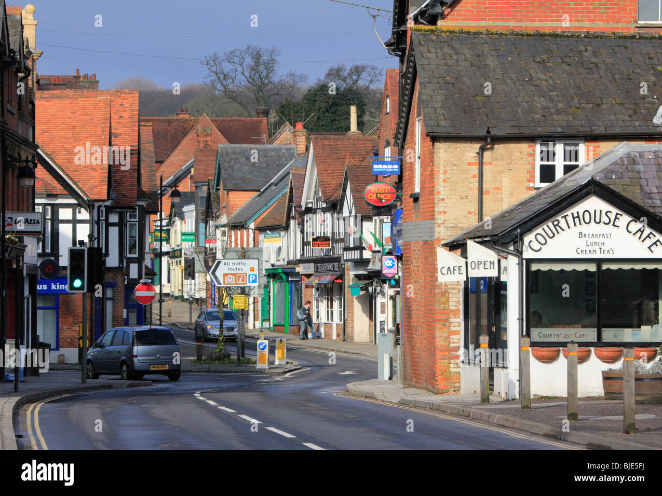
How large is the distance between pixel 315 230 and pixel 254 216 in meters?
12.2

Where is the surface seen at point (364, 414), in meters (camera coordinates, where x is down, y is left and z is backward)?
(3.01, -0.61, -17.39)

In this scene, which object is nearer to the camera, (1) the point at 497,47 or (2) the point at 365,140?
(1) the point at 497,47

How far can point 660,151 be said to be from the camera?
20846 mm

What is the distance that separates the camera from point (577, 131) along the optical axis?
2191cm

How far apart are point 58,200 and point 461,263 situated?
26028 millimetres

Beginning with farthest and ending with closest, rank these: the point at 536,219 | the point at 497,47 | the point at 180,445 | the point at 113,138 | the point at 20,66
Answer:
1. the point at 113,138
2. the point at 20,66
3. the point at 497,47
4. the point at 536,219
5. the point at 180,445

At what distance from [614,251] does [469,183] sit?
400cm

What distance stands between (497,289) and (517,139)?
12.8 feet

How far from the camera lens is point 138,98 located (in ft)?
162

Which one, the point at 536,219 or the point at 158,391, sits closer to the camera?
the point at 536,219

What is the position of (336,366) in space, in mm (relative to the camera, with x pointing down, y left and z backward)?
(4426, -194, -35812)

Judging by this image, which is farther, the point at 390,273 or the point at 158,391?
the point at 390,273

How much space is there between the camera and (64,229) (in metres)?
41.8

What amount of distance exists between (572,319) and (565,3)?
993cm

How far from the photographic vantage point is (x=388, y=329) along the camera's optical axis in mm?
45714

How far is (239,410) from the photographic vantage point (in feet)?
59.3

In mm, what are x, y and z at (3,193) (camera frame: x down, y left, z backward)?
(-1314, 7848, -23046)

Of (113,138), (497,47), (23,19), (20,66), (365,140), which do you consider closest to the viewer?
(497,47)

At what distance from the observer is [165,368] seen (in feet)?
97.7

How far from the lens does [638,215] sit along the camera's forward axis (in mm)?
19020

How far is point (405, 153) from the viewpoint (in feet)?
82.9
